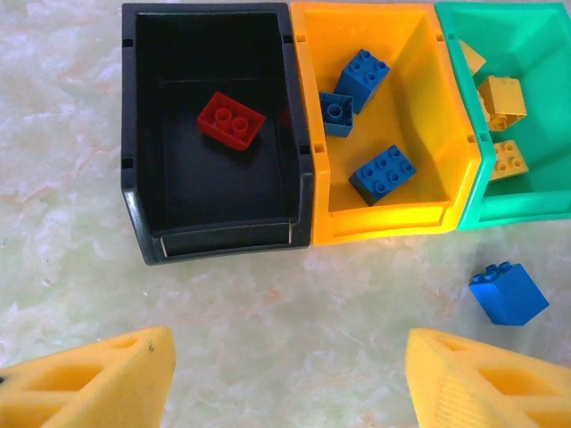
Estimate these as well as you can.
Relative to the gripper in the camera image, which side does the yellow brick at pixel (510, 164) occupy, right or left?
right
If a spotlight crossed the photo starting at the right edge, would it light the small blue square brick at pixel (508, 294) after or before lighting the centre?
before
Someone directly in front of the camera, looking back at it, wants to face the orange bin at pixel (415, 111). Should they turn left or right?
left
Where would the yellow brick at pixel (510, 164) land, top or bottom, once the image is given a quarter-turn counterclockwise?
top
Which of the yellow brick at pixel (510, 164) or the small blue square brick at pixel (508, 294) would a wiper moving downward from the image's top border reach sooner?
the yellow brick
